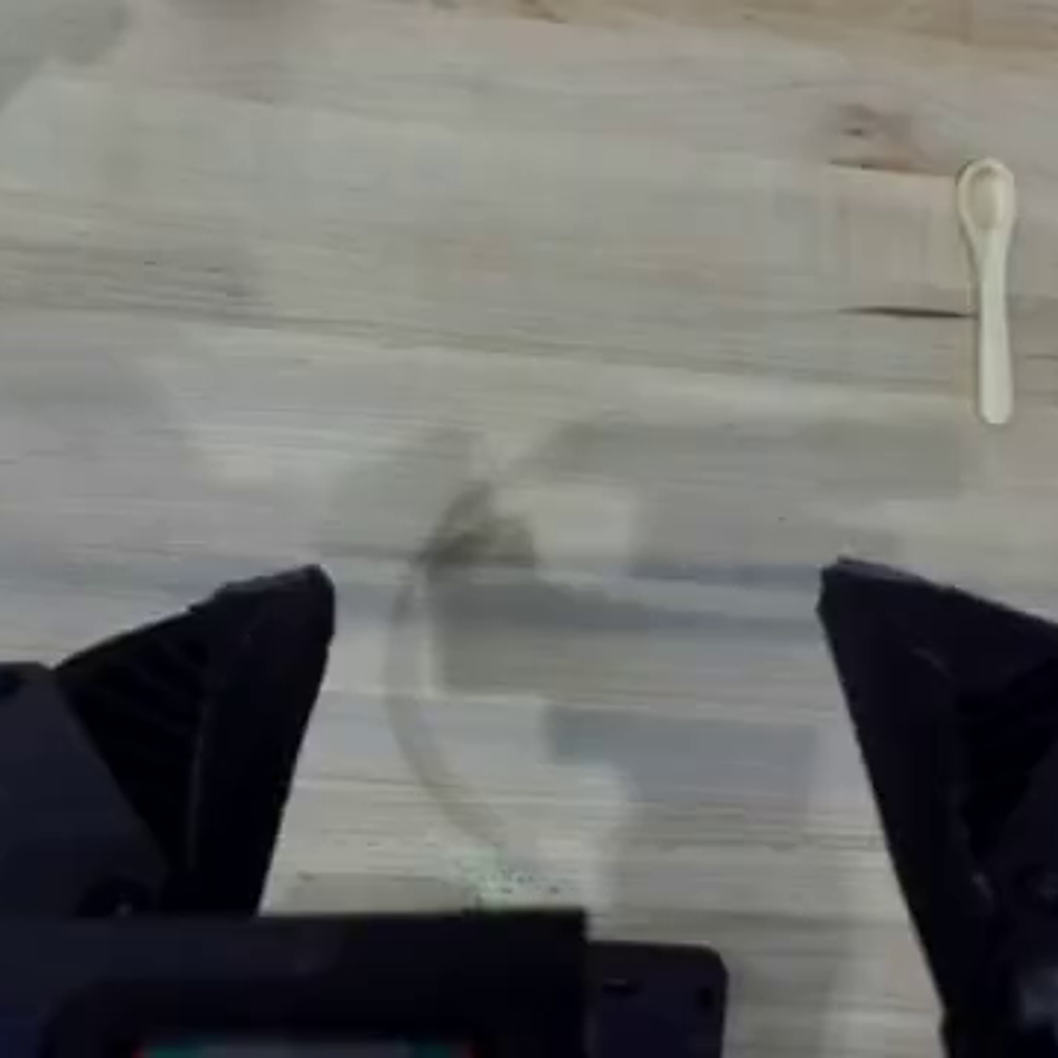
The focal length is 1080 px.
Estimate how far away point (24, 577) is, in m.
0.431
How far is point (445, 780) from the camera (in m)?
0.447
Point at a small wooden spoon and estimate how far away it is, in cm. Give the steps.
Location: (983, 189)
Edges: (985, 160), (985, 421)
Size in the image = 421 - 160 = 261 px
Real size ≈ 11.0 cm
Distance = focal length · real size / size in the image = 1080 · 11.0 / 261 = 45.5 cm
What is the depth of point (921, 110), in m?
0.451
